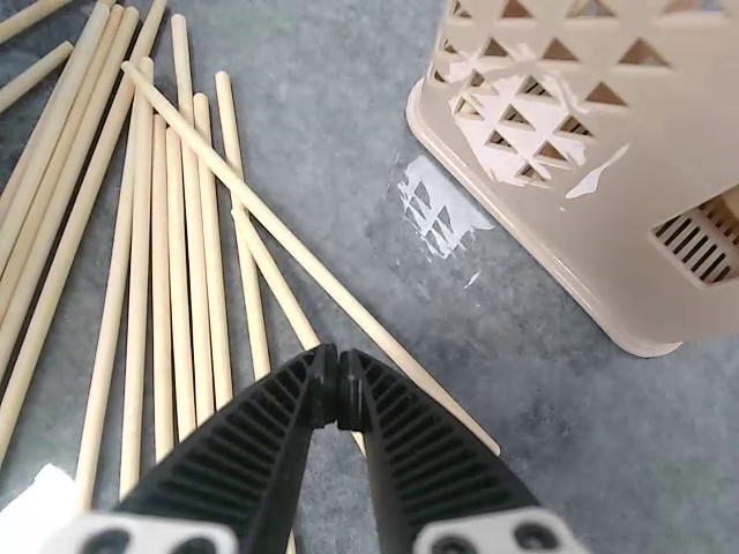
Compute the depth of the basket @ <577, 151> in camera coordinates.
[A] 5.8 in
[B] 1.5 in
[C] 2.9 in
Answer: [A]
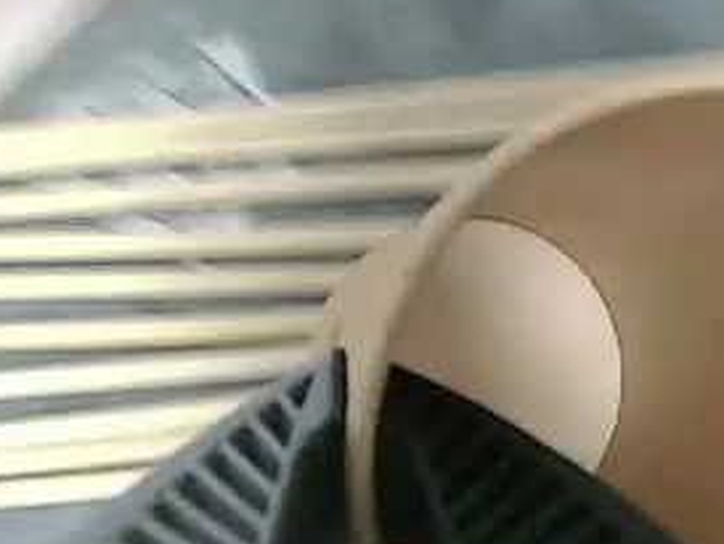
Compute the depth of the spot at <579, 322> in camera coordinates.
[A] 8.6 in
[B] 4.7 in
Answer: [A]
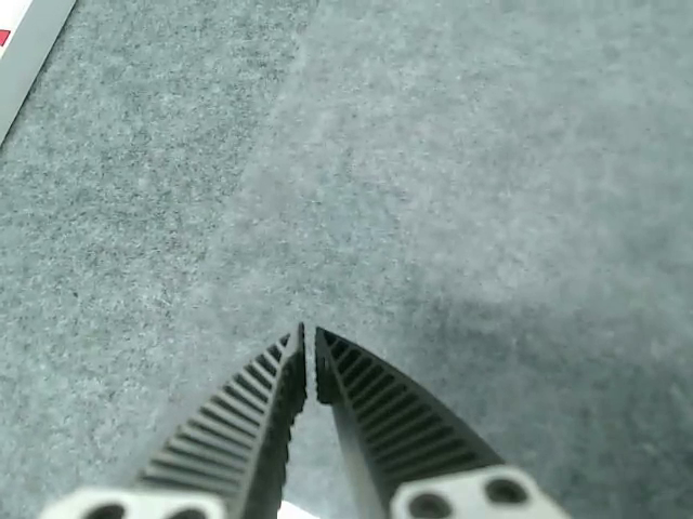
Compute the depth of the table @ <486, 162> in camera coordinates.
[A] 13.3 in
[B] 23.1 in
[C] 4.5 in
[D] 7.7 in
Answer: [D]
